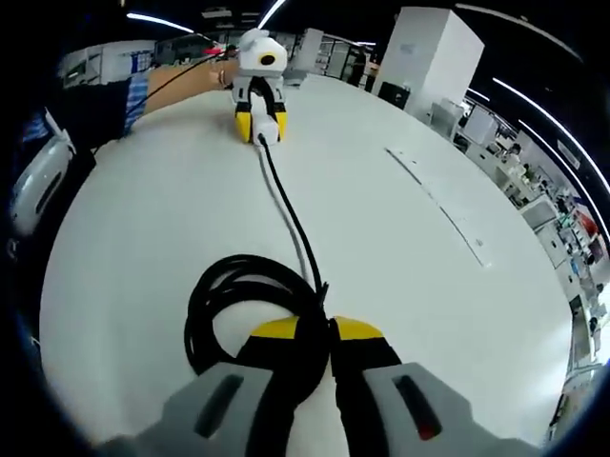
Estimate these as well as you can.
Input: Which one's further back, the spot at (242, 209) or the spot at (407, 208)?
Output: That's the spot at (407, 208).
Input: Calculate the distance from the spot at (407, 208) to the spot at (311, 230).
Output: About 5.6 inches, straight-line.
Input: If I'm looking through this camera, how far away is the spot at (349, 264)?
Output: Around 6.6 inches.
